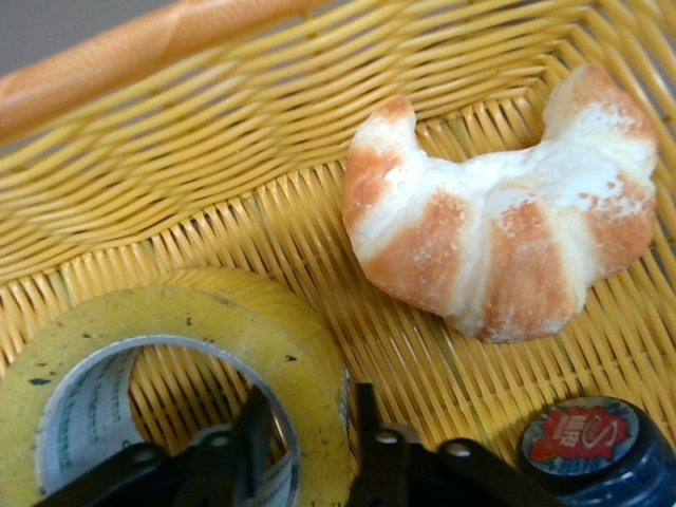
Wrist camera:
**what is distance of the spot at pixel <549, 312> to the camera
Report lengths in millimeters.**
120

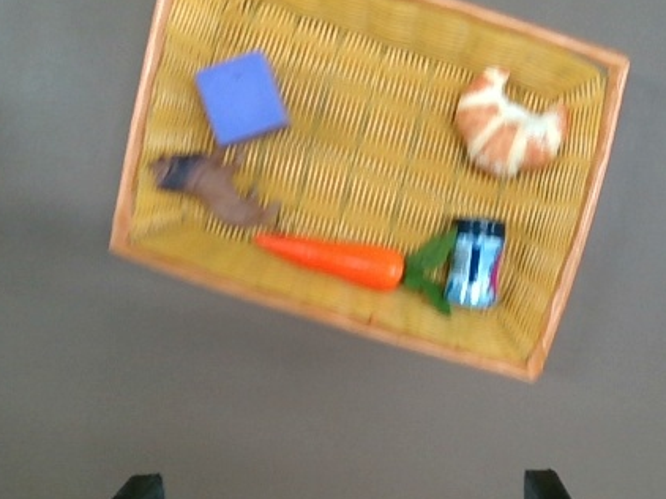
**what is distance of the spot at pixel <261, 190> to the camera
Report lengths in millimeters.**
591

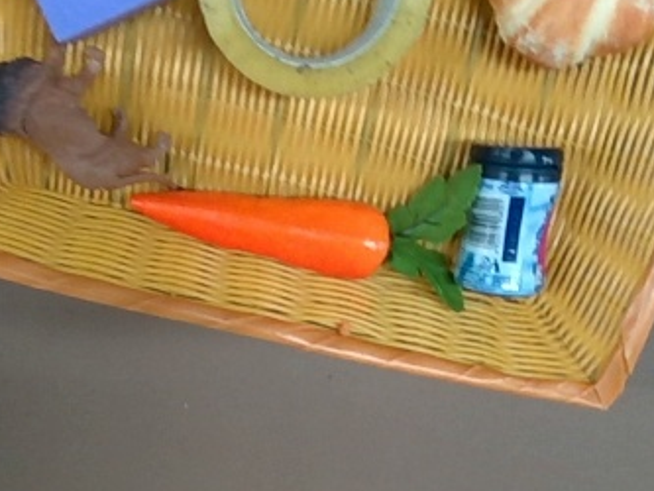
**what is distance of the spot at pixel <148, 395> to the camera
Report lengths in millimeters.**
462

